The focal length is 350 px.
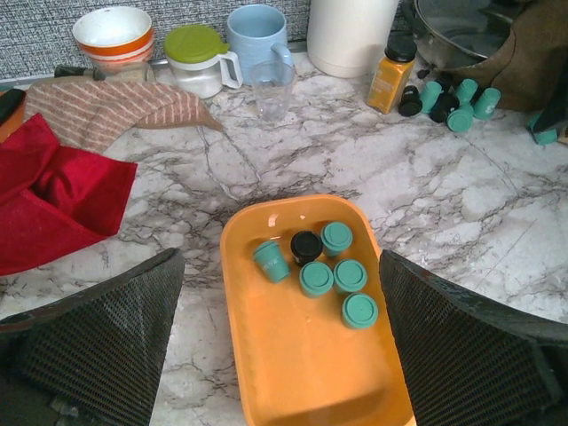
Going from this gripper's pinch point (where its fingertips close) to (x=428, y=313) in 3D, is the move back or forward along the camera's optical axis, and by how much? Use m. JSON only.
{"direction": "back", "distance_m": 0.051}

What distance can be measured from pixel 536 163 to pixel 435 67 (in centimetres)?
22.7

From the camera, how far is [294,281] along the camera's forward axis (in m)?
0.406

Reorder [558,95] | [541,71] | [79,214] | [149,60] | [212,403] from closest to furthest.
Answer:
1. [212,403]
2. [79,214]
3. [558,95]
4. [541,71]
5. [149,60]

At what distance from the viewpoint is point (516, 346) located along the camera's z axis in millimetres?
60

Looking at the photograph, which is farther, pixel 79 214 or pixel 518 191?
pixel 518 191

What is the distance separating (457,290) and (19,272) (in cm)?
44.1

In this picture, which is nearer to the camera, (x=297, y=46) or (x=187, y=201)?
(x=187, y=201)

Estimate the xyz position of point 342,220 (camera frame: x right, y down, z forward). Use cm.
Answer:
(6.9, 0.7, 41.0)

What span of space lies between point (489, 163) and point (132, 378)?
0.559m

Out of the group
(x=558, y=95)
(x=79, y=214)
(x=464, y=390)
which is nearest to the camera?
(x=464, y=390)

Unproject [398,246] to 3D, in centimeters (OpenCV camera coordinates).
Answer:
(14.6, 4.1, 44.1)

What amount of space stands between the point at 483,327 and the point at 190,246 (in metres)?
0.390

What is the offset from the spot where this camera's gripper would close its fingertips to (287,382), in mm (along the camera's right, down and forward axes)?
(11, 155, 204)

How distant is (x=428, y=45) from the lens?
584 mm

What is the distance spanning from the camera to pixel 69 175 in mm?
452

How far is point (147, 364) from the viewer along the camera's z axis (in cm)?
11.4

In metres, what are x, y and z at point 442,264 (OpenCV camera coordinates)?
(0.198, 0.062, 0.431)

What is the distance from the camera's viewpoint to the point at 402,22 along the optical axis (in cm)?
67.6

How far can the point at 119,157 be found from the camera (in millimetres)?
493

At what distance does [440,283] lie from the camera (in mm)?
102

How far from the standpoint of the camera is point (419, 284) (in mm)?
105

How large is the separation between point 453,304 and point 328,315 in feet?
1.035

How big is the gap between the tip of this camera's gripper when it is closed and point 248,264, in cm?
27.0

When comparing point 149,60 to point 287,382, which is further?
point 149,60

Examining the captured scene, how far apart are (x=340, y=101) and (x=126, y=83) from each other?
0.326m

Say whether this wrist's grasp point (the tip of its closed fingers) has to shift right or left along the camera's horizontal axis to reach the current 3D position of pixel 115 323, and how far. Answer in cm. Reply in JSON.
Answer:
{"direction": "left", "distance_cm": 3.9}
